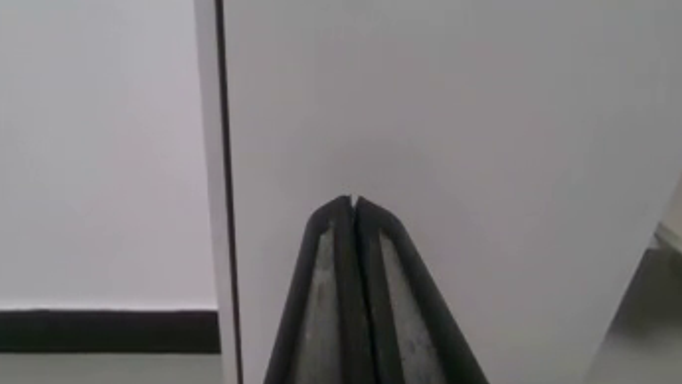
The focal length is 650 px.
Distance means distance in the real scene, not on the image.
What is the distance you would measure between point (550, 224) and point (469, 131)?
0.077 metres

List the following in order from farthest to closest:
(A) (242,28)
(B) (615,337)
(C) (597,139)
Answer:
(B) (615,337)
(C) (597,139)
(A) (242,28)

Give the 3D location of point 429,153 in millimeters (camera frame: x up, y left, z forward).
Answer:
(17, -41, 311)

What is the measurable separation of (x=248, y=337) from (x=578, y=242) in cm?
18.9

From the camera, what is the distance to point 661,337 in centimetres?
63.8

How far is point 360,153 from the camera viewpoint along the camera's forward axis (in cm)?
30.7

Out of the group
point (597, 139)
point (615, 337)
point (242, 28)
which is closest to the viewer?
point (242, 28)

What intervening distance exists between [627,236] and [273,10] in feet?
0.727

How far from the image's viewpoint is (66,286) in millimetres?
683

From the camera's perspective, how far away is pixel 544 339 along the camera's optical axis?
39.8 centimetres

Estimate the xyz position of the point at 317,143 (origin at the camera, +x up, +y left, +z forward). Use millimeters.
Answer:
(22, 11, 301)

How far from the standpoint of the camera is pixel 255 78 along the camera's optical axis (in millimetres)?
279

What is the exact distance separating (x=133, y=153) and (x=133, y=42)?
0.352 feet

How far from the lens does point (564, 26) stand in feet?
0.927

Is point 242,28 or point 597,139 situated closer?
point 242,28

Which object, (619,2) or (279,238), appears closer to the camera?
(619,2)

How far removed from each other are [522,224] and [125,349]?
54.3 cm

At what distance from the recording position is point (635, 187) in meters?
0.335

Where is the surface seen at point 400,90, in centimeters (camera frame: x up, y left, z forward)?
(4.4, -2.5, 29.1)

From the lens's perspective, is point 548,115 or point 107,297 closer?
point 548,115

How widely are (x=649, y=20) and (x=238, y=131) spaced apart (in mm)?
179

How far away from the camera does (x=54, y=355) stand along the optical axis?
0.728 meters

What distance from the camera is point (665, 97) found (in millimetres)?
307
